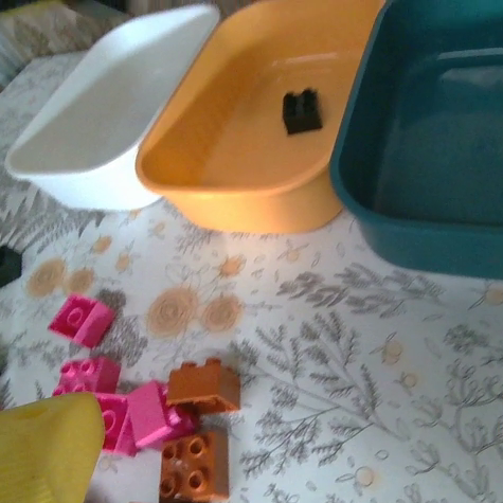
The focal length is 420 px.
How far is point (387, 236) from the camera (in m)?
0.22
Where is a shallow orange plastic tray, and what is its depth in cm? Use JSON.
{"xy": [217, 154], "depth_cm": 38.0}
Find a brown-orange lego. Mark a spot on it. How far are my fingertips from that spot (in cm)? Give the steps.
Where the fingertips would meet: at (304, 411), depth ~ 9.3 cm
Brown-orange lego: at (194, 473), depth ~ 21.0 cm
Forward = object depth - fingertip depth = 21.0 - 9.3 = 11.7 cm
Right of the fingertips ~ -5.5 cm
Down from the fingertips ~ 7.7 cm
Total distance = sqrt(forward**2 + right**2 + down**2) = sqrt(11.7**2 + (-5.5)**2 + 7.7**2) = 15.0 cm
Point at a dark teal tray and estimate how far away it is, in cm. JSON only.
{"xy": [483, 158], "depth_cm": 29.2}
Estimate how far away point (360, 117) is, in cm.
27.1
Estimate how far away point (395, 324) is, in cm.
24.8
